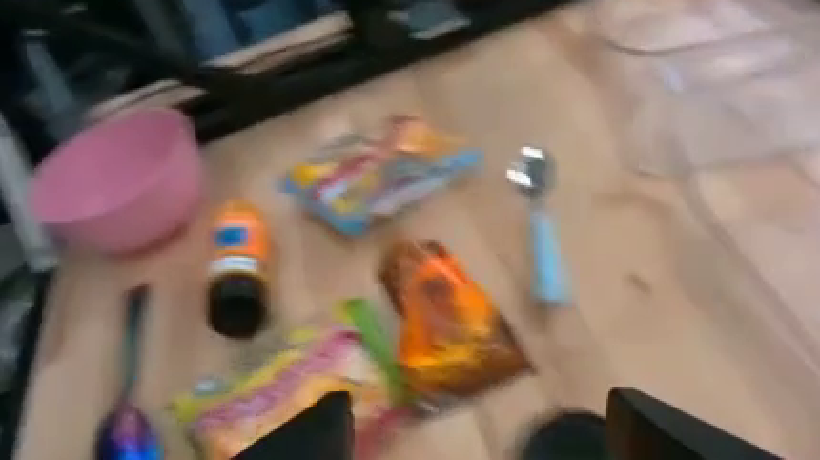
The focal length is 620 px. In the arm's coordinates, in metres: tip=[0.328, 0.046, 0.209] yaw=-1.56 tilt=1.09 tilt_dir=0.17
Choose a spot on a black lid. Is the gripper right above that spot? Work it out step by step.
Black lid: pixel (237, 291)
Spot straight below the gripper: below the image
Gap right in the image ~ -0.203 m
Gap up in the image ~ 0.237 m
Image right, in the arm's axes = (cos(yaw), sin(yaw)) = (cos(-1.56), sin(-1.56)) = (0.011, -1.000)
Image up, in the arm's axes = (-sin(yaw), cos(yaw)) = (1.000, 0.011)
Move = gap right * image right + gap up * image up = -0.203 * (0.011, -1.000) + 0.237 * (1.000, 0.011) = (0.235, 0.206) m
Goal = tip + move = (0.328, 0.046) + (0.235, 0.206) = (0.563, 0.252) m
Distance to move = sqrt(0.235**2 + 0.206**2) = 0.313 m
Lined up (within 0.02 m)? 0.313 >= 0.02, so no
